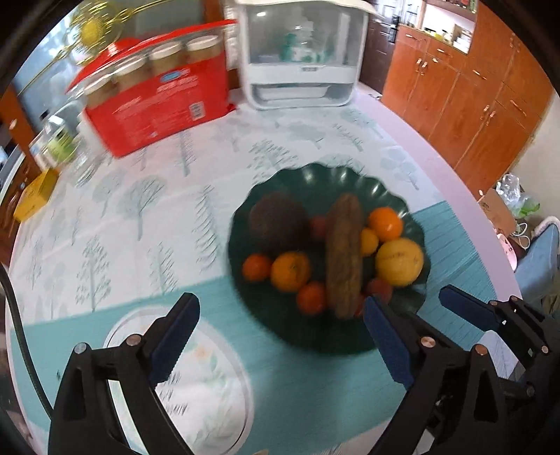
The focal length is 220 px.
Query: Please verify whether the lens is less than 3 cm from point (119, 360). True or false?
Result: false
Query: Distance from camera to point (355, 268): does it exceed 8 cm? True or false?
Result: true
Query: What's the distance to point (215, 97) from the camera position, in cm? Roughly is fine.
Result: Estimated at 35 cm.
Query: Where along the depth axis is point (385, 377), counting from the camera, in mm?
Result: I'd estimate 177 mm.
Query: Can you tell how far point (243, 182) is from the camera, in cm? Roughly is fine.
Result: 30 cm from the camera.
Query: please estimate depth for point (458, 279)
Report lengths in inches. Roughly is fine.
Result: Around 9 in.
